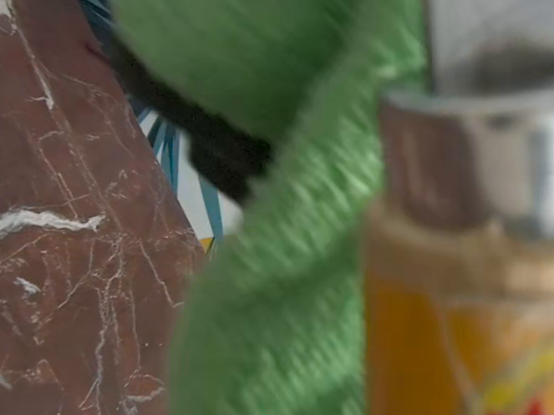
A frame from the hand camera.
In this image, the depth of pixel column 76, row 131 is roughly 489 mm.
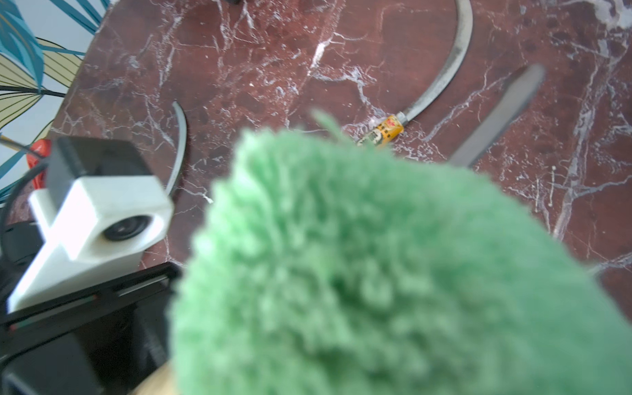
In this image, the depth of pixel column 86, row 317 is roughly 116 mm.
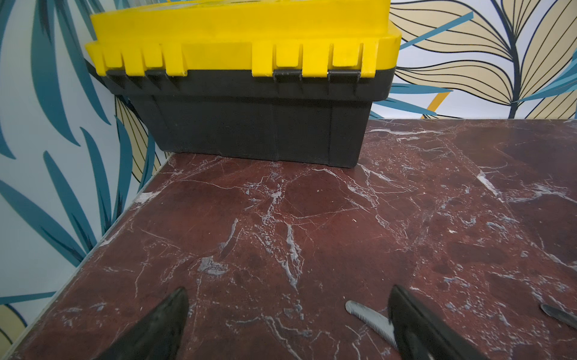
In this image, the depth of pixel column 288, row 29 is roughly 189 mm.
